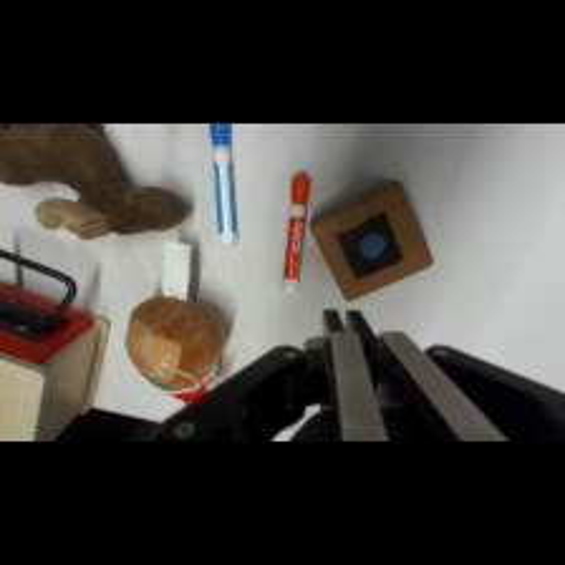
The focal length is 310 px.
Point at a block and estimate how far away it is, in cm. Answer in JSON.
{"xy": [374, 240], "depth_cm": 27.7}
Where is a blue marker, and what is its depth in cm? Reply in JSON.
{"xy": [225, 208], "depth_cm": 30.1}
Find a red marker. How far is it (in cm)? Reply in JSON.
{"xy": [301, 185], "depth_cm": 28.9}
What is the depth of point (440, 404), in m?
0.08
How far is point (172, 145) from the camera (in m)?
0.30
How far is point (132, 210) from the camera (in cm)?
27.1
